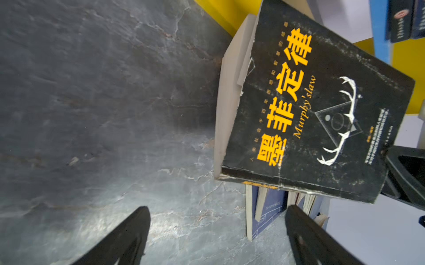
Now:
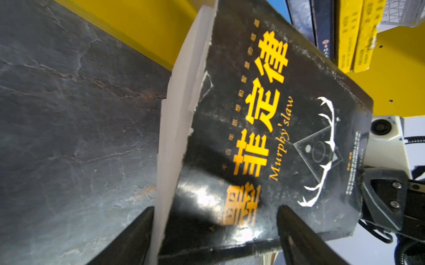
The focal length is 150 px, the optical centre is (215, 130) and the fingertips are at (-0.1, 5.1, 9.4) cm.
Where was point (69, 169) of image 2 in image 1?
[167, 109]
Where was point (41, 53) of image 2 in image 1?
[157, 16]
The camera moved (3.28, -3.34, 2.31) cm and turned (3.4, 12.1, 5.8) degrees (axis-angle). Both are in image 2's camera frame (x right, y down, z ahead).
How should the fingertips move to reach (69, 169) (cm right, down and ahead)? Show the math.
Same point in image 1: (167, 109)
Lens distortion: small
Corrected for the turn = (167, 109) rotated by (-3.4, -12.1, -5.8) degrees = (128, 124)
Parallax in x = 128 - 69 = 59 px
Pixels from centre = 128 - 215 = -87 px
Depth = (focal length · move right - pixels from centre · move ahead) / parallax = (150 · 3.28 - (-87) · 2.31) / 59 = (492 - (-200.97)) / 59 = 692.97 / 59 = 11.7 cm
Right of the camera = (x - centre x) · depth / focal length = (69 - 215) · 11.7 / 150 = -11.4 cm
Down from the camera = (y - centre y) · depth / focal length = (169 - 130) · 11.7 / 150 = 3.0 cm
Offset = (right, down, depth) - fingertips = (-11.4, 3.0, 11.7) - (-0.1, 5.1, 9.4) = (-11.3, -2.1, 2.3) cm
Would closing now pinch that exact spot? no
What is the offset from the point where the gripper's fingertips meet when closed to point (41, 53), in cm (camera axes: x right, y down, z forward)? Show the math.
Same point in image 1: (157, 16)
Lens distortion: small
Corrected for the turn = (157, 16) rotated by (-3.4, -12.1, -5.8) degrees = (108, 25)
Parallax in x = 108 - 41 = 67 px
Pixels from centre = 108 - 215 = -107 px
Depth = (focal length · move right - pixels from centre · move ahead) / parallax = (150 · 3.28 - (-107) · 2.31) / 67 = (492 - (-247.17)) / 67 = 739.17 / 67 = 11.0 cm
Right of the camera ≈ -12.8 cm
Down from the camera ≈ -5.3 cm
Offset = (right, down, depth) - fingertips = (-12.8, -5.3, 11.0) - (-0.1, 5.1, 9.4) = (-12.7, -10.4, 1.6) cm
Would closing now pinch that exact spot? no
